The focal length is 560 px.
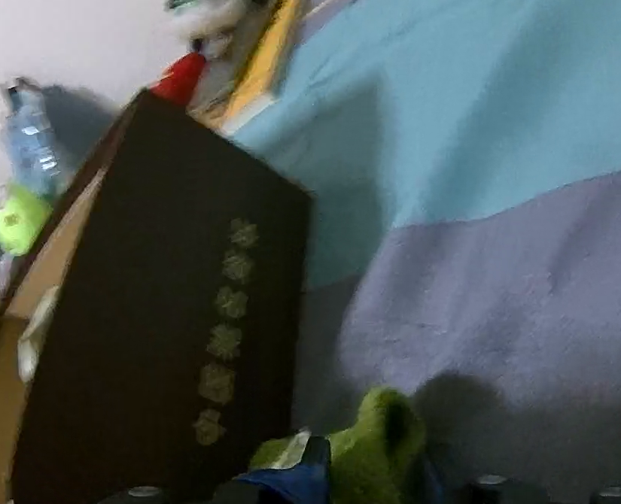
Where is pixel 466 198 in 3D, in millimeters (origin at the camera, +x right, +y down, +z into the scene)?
(56, -20, 199)

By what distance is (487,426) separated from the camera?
151 mm

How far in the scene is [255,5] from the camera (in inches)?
21.71

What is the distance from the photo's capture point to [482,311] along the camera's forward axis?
171mm

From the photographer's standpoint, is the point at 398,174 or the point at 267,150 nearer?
the point at 398,174

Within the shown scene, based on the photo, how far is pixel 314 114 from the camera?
342mm

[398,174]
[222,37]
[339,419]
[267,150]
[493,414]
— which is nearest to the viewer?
[493,414]

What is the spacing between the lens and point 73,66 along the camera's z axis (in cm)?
77.1

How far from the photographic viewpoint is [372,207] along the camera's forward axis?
0.248 meters

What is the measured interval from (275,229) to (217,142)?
0.163 ft

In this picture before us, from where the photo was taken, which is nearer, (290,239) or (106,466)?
(106,466)

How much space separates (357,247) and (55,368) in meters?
0.134

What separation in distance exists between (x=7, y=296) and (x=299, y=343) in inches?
12.79

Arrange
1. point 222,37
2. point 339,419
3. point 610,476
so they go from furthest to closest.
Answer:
point 222,37 > point 339,419 > point 610,476

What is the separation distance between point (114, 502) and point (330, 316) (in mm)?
155

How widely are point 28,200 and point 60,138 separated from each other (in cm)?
16.9

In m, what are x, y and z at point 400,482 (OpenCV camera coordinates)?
(0.021, 0.057, 0.128)

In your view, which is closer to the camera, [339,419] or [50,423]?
[50,423]

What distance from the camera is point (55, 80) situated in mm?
802

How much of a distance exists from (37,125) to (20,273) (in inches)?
17.27

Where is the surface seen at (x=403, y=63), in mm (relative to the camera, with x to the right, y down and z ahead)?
(47, -102, 285)

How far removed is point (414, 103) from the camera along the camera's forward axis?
0.845 ft

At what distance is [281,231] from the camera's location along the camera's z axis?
10.54 inches
